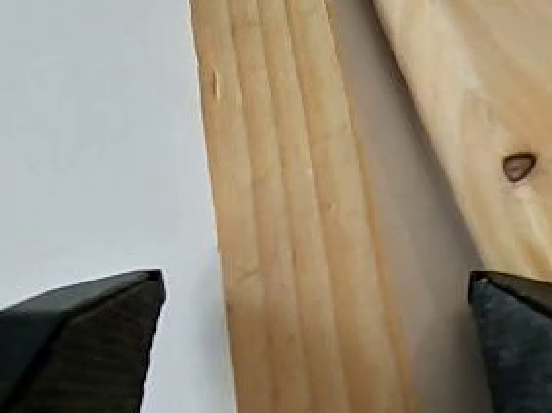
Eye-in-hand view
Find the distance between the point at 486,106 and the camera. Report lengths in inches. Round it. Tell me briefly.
The point at 486,106 is at a depth of 4 inches.

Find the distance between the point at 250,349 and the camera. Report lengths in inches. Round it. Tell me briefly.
The point at 250,349 is at a depth of 4 inches.

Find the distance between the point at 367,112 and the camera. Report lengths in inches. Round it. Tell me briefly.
The point at 367,112 is at a depth of 5 inches.

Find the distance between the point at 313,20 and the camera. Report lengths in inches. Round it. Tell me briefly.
The point at 313,20 is at a depth of 5 inches.

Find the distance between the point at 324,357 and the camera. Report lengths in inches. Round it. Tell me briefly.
The point at 324,357 is at a depth of 4 inches.

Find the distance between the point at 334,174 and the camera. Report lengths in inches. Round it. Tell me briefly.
The point at 334,174 is at a depth of 4 inches.

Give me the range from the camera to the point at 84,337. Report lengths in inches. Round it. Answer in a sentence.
The picture puts the point at 84,337 at a depth of 3 inches.

